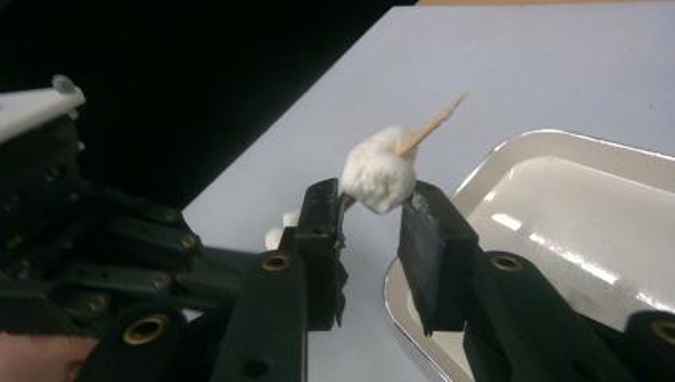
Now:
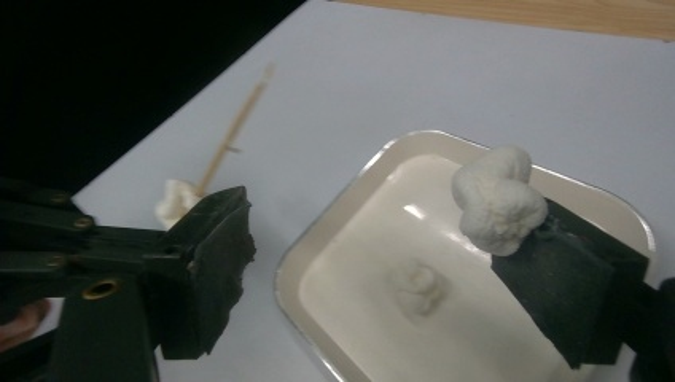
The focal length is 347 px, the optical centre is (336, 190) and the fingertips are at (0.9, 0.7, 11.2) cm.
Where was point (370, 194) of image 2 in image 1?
[476, 204]
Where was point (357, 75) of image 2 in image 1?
[451, 78]
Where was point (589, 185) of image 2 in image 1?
out of view
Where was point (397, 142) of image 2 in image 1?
[507, 144]
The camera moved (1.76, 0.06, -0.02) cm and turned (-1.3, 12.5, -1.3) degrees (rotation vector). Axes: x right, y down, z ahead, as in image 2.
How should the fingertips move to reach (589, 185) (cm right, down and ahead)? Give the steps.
Same point in image 1: out of view, so can't triangulate
Depth ~ 17.2 cm
Right of the camera ~ 12.7 cm
Down from the camera ~ -0.3 cm
From the fingertips = (right, down, depth) - fingertips = (12.7, -0.3, 17.2) - (0.9, 0.7, 11.2) = (11.8, -1.0, 6.0) cm
Would closing now pinch that exact spot? no
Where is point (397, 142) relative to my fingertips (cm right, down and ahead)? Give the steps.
Same point in image 1: (507, 144)
Lens distortion: small
With the camera's turn undone = (507, 144) rotated by (1.3, -12.5, 1.3) degrees = (422, 143)
Shift in x = 422 - 397 = 25 px
Pixels from centre = 422 - 336 = 86 px
Depth = (focal length * move right - pixels from centre * move ahead) / shift = (347 * 1.76 - 86 * (-0.02)) / 25 = (610.72 - (-1.72)) / 25 = 612.44 / 25 = 24.5 cm
Right of the camera = (x - centre x) * depth / focal length = (397 - 336) * 24.5 / 347 = 4.3 cm
Down from the camera = (y - centre y) * depth / focal length = (142 - 190) * 24.5 / 347 = -3.4 cm
From the fingertips = (right, down, depth) - fingertips = (4.3, -3.4, 24.5) - (0.9, 0.7, 11.2) = (3.4, -4.1, 13.3) cm
Would closing now pinch that exact spot? no
